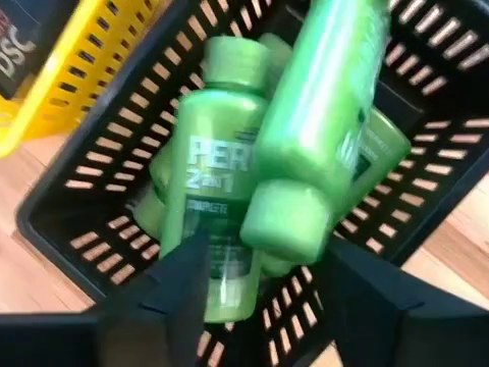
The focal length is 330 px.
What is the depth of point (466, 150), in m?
0.11
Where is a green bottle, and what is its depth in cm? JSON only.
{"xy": [149, 210], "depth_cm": 14.1}
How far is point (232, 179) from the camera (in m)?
0.11
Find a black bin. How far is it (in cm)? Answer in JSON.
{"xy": [466, 87], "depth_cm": 11.9}
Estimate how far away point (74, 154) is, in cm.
11.9
